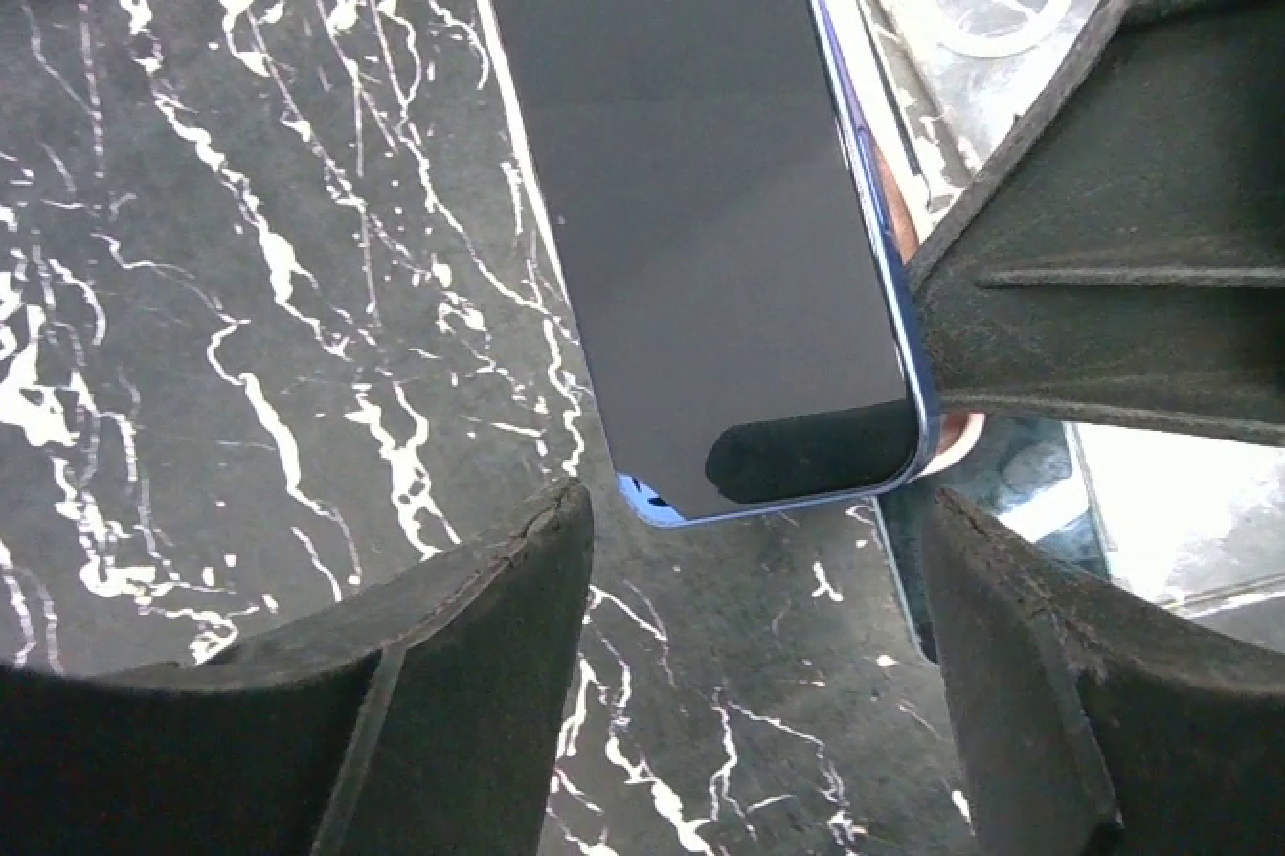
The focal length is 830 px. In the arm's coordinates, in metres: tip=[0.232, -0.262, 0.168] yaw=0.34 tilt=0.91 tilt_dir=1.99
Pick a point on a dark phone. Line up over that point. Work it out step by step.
Dark phone: pixel (699, 142)
Where the gripper would land: (753, 502)
Offset right in the picture: about -0.008 m
Offset up in the picture: about 0.061 m
Picture right, in the arm's axes = (cos(yaw), sin(yaw)) = (cos(0.34), sin(0.34)) = (0.943, 0.333)
Picture up, in the arm's axes = (-sin(yaw), cos(yaw)) = (-0.333, 0.943)
Move = offset right * picture right + offset up * picture up = -0.008 * (0.943, 0.333) + 0.061 * (-0.333, 0.943) = (-0.028, 0.055) m
Target = tip + move = (0.232, -0.262) + (-0.028, 0.055) = (0.204, -0.207) m
Distance to move = sqrt((-0.028)^2 + 0.055^2) = 0.062 m
Lined up to begin with (within 0.02 m)? 0.062 >= 0.02, so no
